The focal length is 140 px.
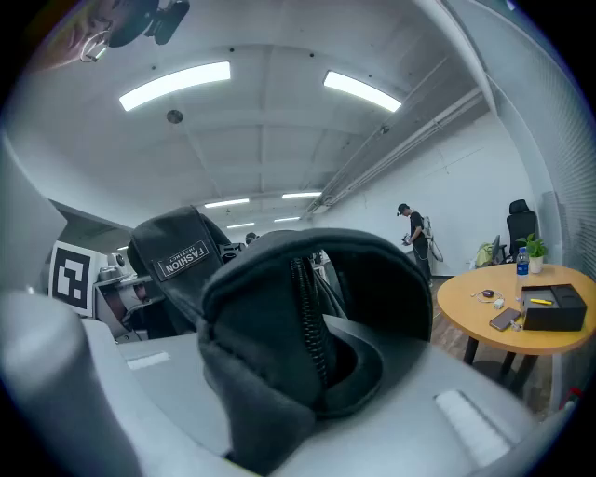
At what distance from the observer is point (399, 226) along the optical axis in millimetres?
3139

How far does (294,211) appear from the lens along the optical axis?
23.379 feet

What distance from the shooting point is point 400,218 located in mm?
3058

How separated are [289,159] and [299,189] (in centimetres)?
178.9

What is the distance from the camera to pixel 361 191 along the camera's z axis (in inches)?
166.95

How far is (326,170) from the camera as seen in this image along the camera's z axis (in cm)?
427.6

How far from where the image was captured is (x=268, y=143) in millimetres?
2992

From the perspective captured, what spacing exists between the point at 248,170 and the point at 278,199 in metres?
2.205

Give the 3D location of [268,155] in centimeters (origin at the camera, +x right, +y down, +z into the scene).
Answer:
(-76.3, -223.6, 337.8)

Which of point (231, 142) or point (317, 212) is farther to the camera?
point (317, 212)

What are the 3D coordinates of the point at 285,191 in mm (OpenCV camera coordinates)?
(-465, -1853, 5280)

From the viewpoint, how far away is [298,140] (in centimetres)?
306.3

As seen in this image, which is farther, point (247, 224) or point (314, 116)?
point (247, 224)

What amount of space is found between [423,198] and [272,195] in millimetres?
4655

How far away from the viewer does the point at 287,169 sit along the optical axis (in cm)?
407.5

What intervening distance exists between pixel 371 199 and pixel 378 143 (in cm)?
161.4

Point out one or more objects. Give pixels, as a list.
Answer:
- bag (303, 318)

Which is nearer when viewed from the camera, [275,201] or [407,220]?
[407,220]
